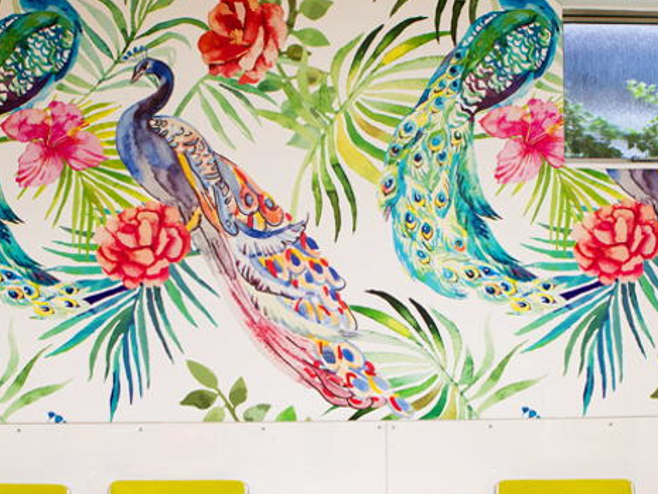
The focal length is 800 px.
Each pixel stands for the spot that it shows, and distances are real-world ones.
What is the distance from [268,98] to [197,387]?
1172mm

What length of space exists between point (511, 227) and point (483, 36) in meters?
0.77

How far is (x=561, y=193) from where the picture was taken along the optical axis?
3.16 meters

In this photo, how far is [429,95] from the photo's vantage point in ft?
10.4

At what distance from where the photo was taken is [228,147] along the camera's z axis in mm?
3190

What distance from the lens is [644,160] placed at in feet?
10.7

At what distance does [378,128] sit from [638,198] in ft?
3.55

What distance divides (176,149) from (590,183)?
1650 millimetres

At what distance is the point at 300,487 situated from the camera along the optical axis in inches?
124

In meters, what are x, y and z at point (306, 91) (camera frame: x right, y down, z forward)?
(-0.09, -0.61, 3.19)

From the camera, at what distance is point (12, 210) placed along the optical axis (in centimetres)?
322

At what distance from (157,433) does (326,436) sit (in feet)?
2.17

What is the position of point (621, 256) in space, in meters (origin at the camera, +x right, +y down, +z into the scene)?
(1.18, 0.04, 3.15)

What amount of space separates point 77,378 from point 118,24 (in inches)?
55.0

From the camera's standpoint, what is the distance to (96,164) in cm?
322

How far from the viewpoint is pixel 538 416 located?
314 cm

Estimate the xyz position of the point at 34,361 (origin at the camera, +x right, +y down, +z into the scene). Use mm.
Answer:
(-1153, 452, 3210)

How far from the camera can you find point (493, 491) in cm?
312
